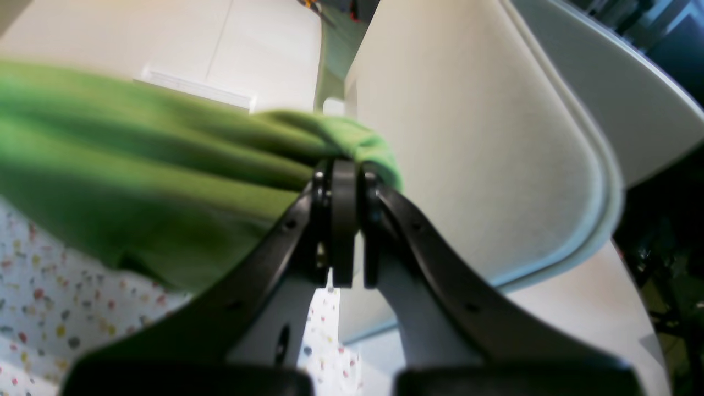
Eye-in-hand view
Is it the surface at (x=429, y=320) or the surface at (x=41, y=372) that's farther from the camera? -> the surface at (x=41, y=372)
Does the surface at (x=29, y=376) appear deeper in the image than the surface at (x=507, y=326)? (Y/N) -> Y
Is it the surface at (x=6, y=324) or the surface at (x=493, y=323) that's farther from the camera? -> the surface at (x=6, y=324)
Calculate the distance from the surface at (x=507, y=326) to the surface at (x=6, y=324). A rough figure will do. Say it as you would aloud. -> twenty-one inches
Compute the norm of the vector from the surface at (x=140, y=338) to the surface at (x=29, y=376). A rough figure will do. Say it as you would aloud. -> nineteen inches
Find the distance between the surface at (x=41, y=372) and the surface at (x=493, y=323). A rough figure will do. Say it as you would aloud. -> twenty inches
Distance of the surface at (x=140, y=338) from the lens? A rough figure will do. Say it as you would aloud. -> two inches
